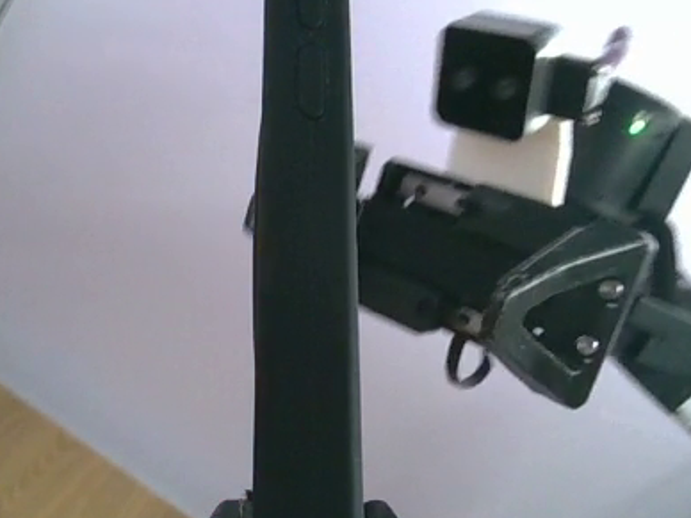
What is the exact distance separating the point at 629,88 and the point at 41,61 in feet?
1.93

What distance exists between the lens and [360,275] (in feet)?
0.99

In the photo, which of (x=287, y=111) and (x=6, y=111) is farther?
(x=6, y=111)

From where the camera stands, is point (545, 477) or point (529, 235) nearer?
point (529, 235)

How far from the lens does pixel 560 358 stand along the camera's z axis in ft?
0.81

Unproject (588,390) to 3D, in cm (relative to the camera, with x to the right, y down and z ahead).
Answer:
(8.5, 4.7, 25.0)

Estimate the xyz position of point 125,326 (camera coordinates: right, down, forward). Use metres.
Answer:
(-0.242, 0.075, 0.754)

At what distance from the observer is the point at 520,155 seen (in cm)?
29.1

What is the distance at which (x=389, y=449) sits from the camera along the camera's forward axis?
30.72 inches

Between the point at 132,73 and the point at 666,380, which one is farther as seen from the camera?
the point at 132,73

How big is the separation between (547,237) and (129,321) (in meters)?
0.58

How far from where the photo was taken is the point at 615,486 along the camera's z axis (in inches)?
31.10

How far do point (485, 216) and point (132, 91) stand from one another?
528mm

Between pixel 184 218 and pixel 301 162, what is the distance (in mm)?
665

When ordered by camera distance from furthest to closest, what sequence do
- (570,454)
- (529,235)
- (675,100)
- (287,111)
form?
(570,454) → (675,100) → (529,235) → (287,111)

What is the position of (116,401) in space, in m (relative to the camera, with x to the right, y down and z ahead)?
(-0.259, 0.161, 0.769)

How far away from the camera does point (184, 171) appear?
28.36 inches

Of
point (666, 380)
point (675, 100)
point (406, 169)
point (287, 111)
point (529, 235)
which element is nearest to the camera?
point (287, 111)

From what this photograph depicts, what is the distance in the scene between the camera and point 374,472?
2.577 ft

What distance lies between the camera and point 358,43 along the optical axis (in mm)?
690

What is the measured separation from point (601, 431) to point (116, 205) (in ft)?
1.90

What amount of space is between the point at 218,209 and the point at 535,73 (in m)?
0.51

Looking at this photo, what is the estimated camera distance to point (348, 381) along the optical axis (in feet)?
0.26
